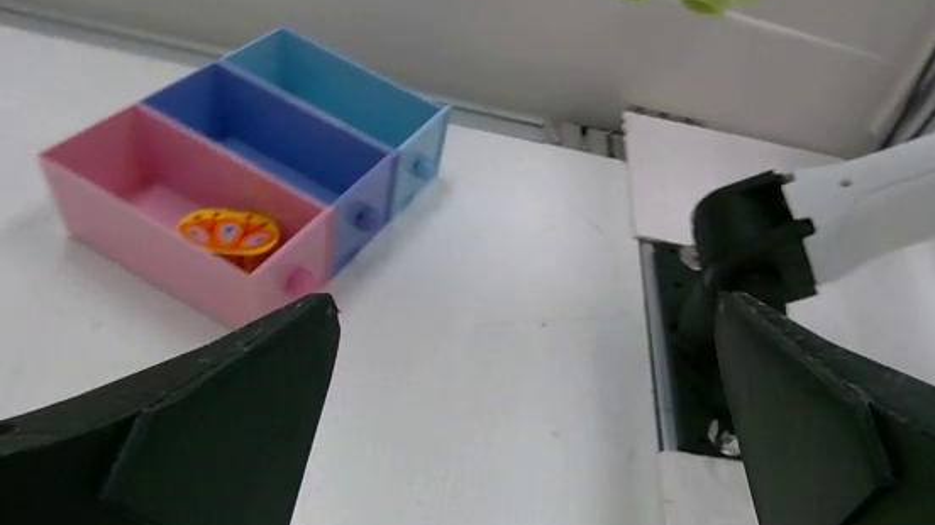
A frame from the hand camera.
**Question:** Would the hand remain short of the pink bin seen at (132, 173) following a 20 centimetres forward move along its axis? Return a boolean.
**Answer:** True

**Question:** left or right to line up w/ the pink bin?
**Answer:** left

